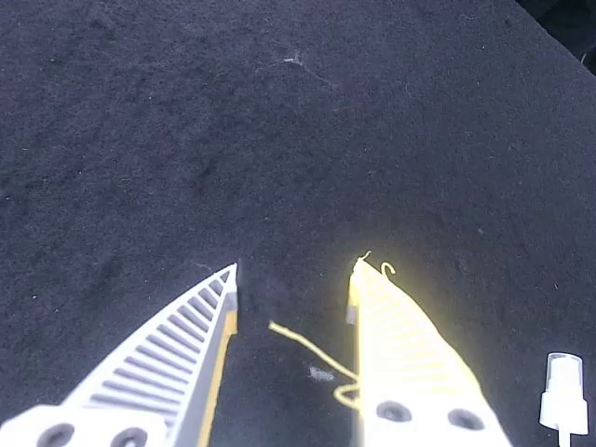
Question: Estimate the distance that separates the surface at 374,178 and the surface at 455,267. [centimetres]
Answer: 7.3 centimetres

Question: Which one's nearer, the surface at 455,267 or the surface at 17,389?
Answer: The surface at 17,389

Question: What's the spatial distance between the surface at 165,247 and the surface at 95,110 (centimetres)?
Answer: 8.4 centimetres

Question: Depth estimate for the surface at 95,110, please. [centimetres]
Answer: 22.7 centimetres

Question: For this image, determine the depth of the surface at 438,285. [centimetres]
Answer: 25.1 centimetres

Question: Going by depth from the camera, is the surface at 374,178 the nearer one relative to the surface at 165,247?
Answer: Nope

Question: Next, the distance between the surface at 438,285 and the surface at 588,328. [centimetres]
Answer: 11.0 centimetres

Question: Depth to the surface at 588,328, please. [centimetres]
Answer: 27.1 centimetres

